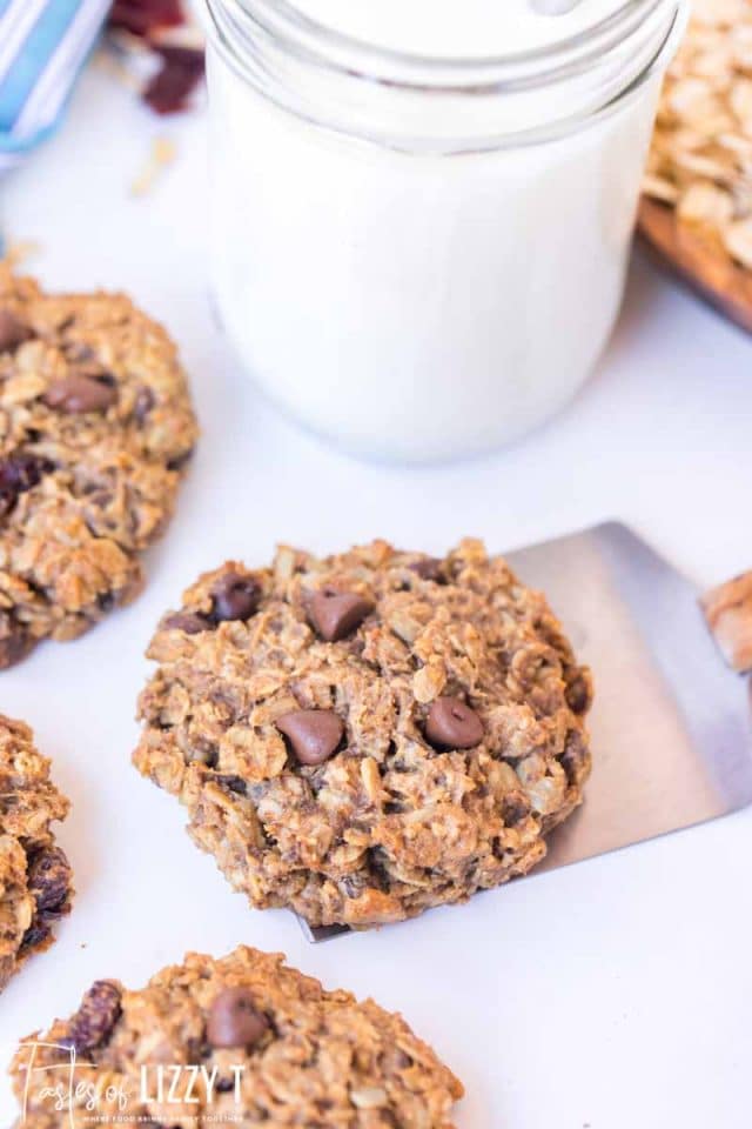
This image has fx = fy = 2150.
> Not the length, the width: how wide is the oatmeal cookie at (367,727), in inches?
2.7
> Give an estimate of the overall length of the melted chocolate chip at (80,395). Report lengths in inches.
0.5
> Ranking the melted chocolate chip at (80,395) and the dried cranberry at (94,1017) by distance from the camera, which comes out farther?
melted chocolate chip
